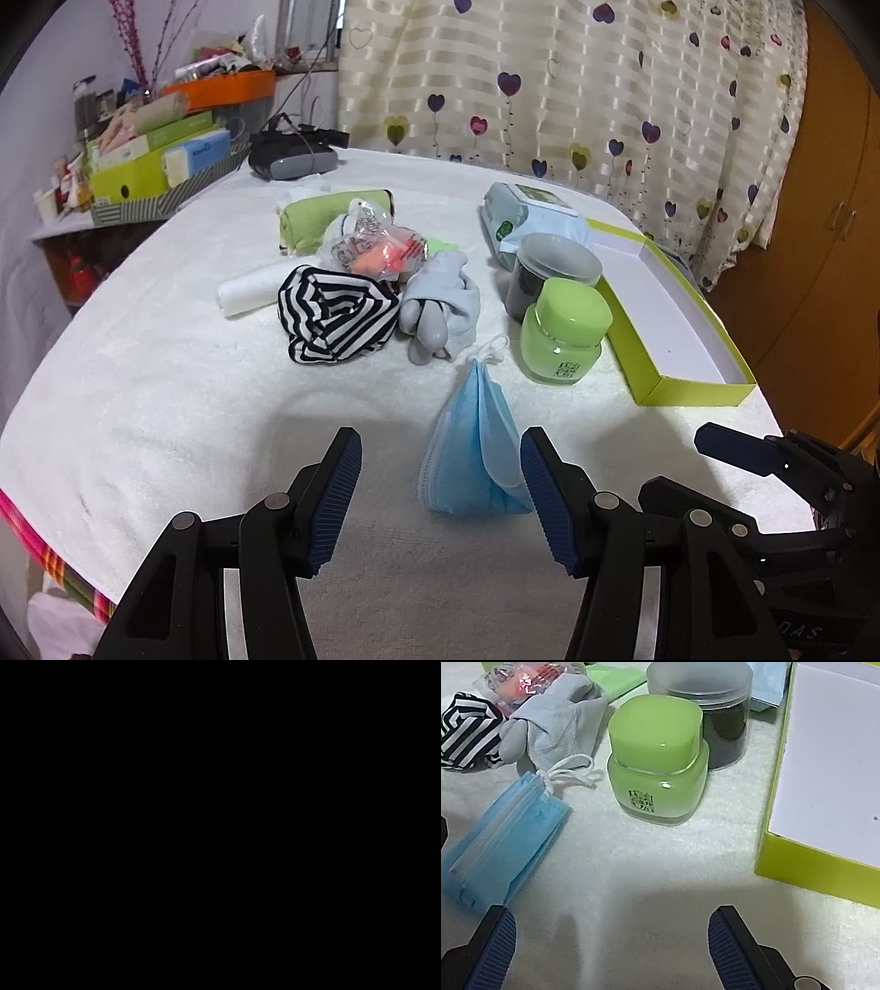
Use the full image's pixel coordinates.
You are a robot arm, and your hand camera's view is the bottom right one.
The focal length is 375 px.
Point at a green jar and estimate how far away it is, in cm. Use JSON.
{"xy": [660, 764], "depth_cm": 18.3}
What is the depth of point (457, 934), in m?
0.181
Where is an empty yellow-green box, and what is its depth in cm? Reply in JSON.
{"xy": [873, 879], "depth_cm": 14.3}
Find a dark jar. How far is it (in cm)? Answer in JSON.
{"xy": [709, 704], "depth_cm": 20.2}
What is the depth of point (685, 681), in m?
0.221
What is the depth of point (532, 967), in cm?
16.7
